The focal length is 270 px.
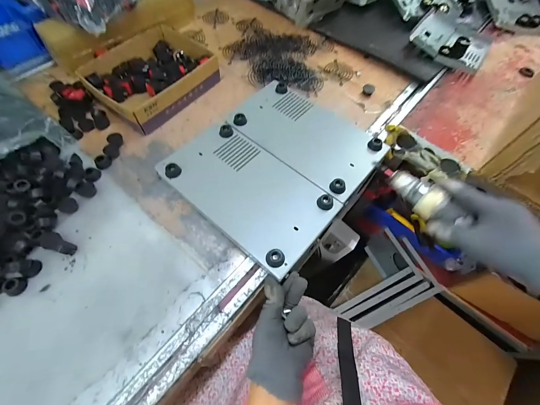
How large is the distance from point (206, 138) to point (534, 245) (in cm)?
46.6

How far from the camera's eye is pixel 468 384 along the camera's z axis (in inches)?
28.55

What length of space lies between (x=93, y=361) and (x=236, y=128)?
1.294 ft

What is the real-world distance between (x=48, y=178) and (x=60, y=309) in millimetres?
200

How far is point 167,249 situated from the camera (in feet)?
1.272

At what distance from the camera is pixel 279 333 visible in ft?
1.070

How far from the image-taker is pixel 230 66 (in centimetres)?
59.4

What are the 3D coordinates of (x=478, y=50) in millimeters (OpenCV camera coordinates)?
(491, -358, 624)

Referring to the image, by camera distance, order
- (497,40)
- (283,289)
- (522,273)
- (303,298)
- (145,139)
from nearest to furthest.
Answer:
(522,273), (283,289), (145,139), (303,298), (497,40)

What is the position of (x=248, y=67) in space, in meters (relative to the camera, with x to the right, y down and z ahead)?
(-0.048, -0.294, 0.581)

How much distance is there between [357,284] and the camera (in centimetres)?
84.4

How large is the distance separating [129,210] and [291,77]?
0.411 meters

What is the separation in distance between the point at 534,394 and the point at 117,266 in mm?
1092

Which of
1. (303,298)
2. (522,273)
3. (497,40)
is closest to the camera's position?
(522,273)

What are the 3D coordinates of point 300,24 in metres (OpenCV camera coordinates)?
(0.076, -0.443, 0.661)

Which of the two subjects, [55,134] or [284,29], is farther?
[284,29]

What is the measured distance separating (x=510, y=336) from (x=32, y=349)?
3.644 ft

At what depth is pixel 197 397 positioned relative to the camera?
0.396 meters

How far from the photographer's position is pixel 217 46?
0.623m

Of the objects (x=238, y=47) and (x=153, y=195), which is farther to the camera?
(x=238, y=47)

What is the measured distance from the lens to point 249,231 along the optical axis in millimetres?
406

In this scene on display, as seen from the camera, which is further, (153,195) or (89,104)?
(89,104)

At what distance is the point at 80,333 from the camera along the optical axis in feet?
1.081
